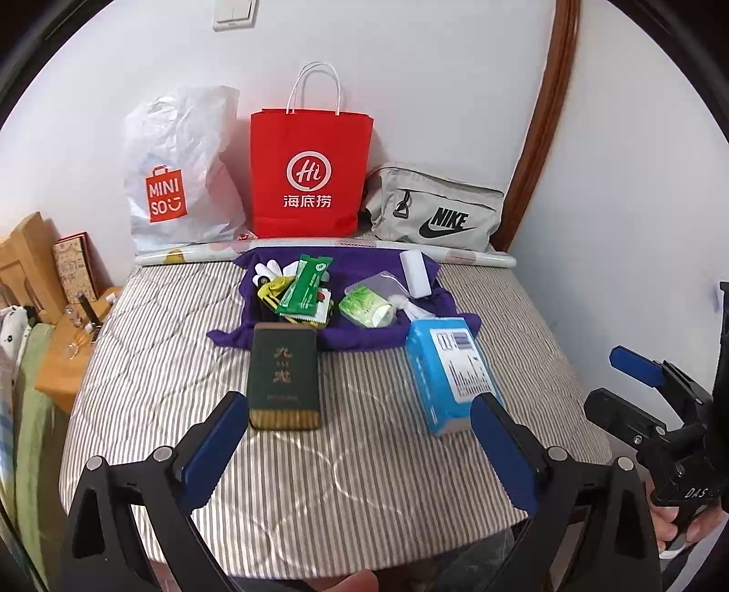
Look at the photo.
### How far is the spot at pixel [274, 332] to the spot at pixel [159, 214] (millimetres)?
350 millimeters

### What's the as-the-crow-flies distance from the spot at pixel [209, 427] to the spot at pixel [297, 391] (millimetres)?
206 millimeters

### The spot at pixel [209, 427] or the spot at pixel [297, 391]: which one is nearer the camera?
the spot at pixel [209, 427]

